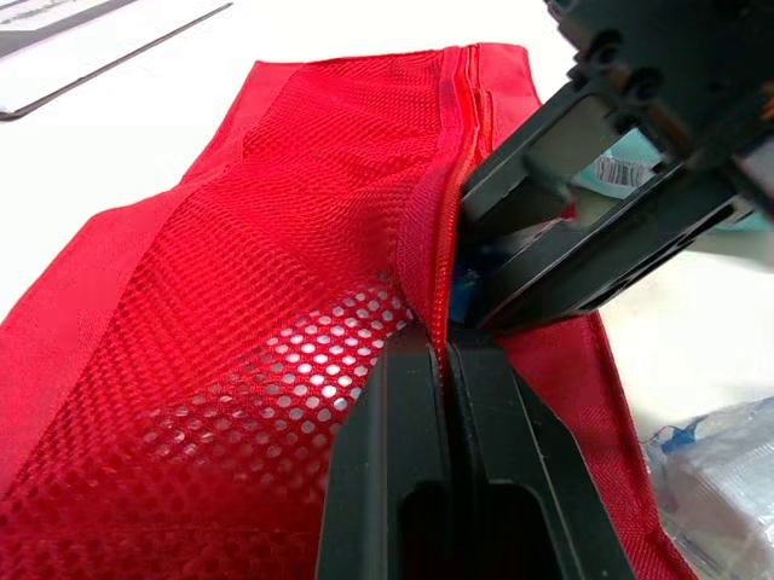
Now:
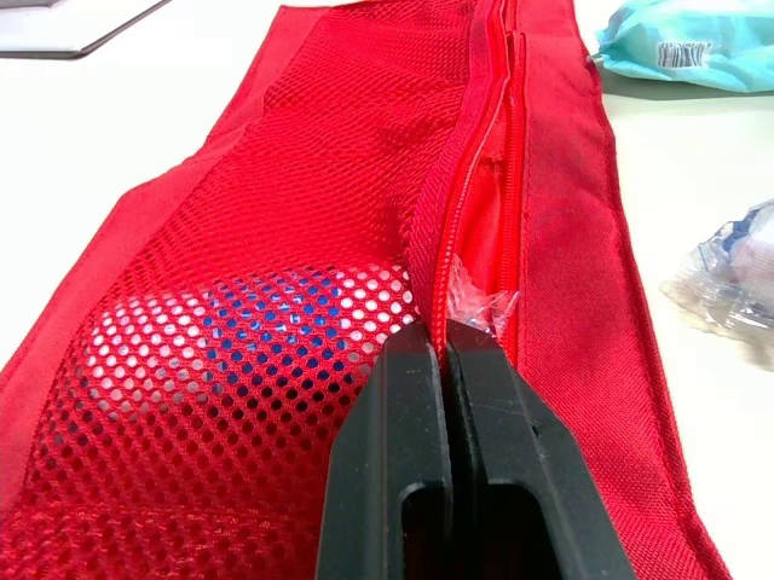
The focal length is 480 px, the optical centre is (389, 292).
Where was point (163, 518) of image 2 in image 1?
moved
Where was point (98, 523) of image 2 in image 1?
moved
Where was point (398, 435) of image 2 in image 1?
on the gripper
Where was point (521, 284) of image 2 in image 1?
hidden
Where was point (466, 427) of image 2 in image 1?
on the gripper
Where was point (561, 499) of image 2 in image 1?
on the gripper
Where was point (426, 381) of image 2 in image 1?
on the gripper
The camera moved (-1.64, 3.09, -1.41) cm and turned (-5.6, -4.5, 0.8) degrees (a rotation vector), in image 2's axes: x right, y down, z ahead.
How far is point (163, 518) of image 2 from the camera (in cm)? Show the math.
Same point in image 1: it moved, so can't triangulate
Estimated depth ≈ 9.0 cm
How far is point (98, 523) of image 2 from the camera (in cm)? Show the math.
Same point in image 1: it moved, so can't triangulate
Estimated depth ≈ 9.2 cm
